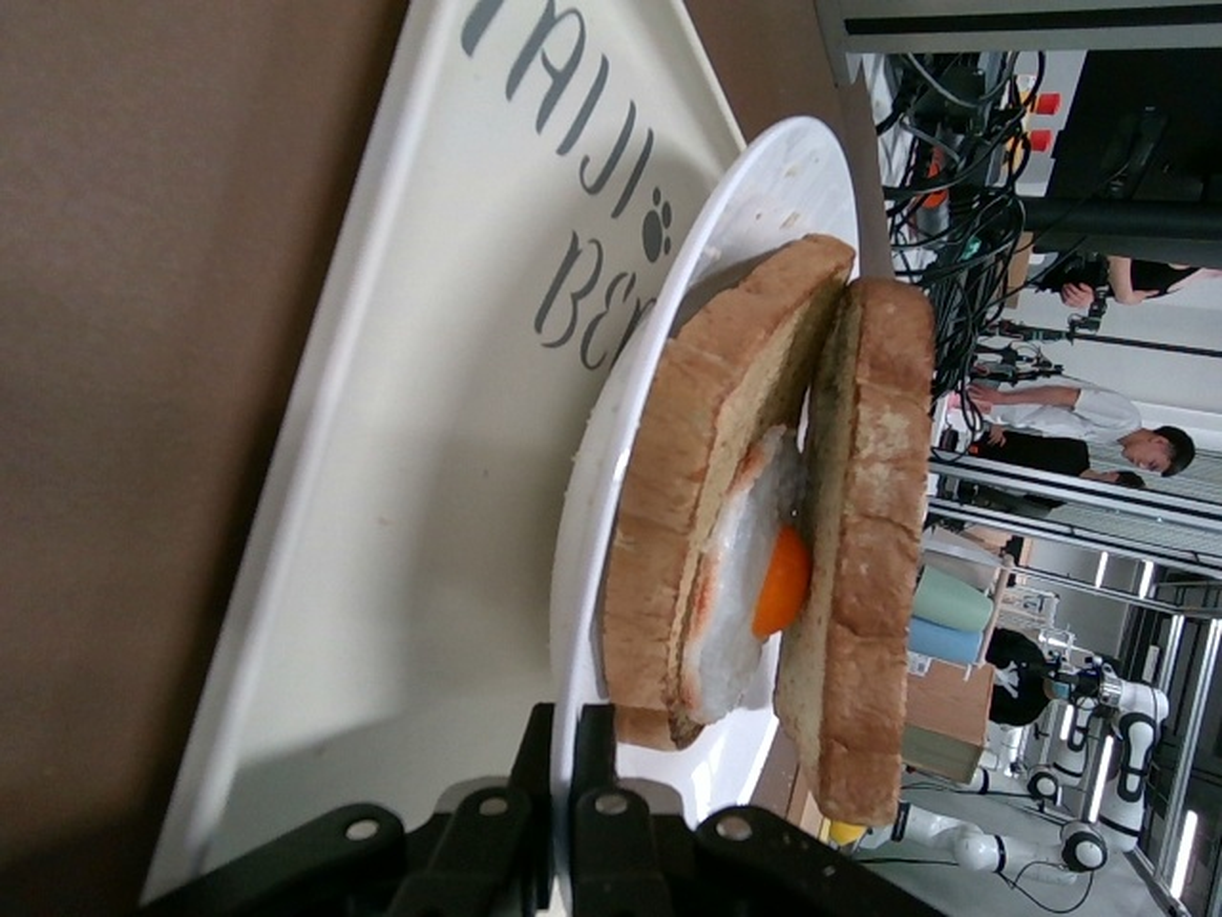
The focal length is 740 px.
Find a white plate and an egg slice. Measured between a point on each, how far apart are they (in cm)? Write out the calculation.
White plate: pixel (787, 190), depth: about 19.6 cm
Egg slice: pixel (753, 577), depth: about 18.8 cm
Gap in the image plane: about 10.2 cm
Depth gap = 19.6 - 18.8 = 0.8 cm
Straight-line distance = sqrt(gap in the image plane^2 + depth gap^2) = sqrt(10.2^2 + 0.8^2) = 10.2 cm
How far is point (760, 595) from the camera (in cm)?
19.4
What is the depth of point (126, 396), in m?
0.090
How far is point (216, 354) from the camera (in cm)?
9.9
